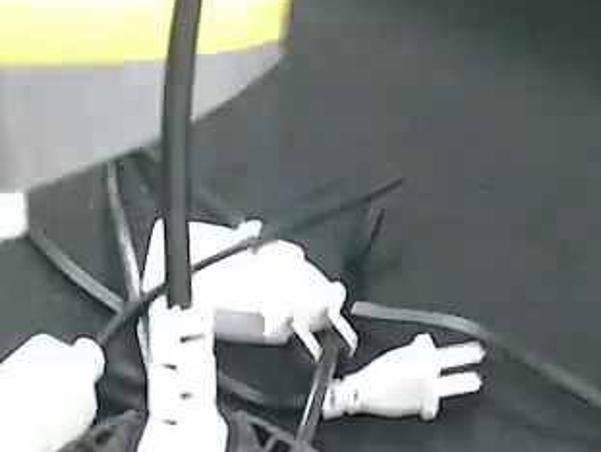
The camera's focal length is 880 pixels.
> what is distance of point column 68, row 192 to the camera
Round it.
Around 29 cm.
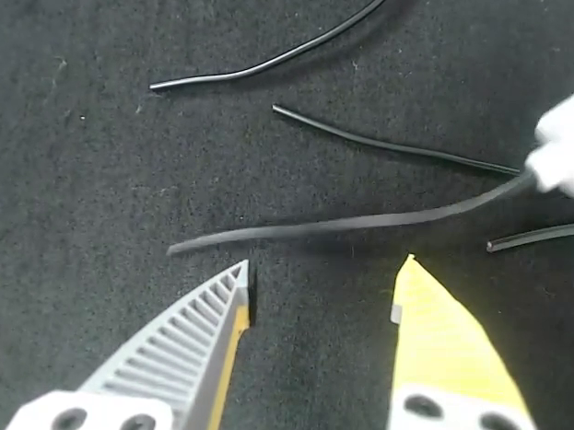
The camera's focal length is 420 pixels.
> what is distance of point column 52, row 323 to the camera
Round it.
Around 17 cm.
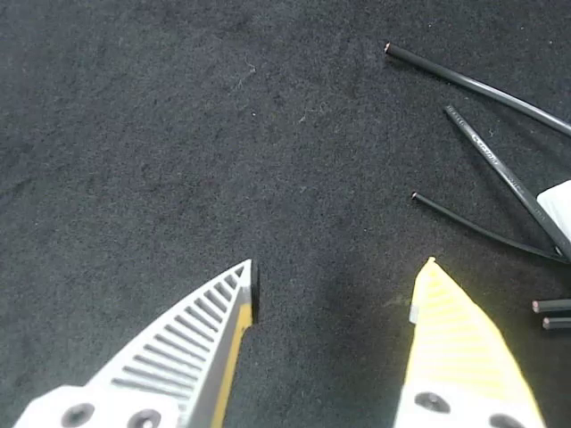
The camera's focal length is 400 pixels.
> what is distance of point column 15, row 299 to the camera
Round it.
Around 18 cm.
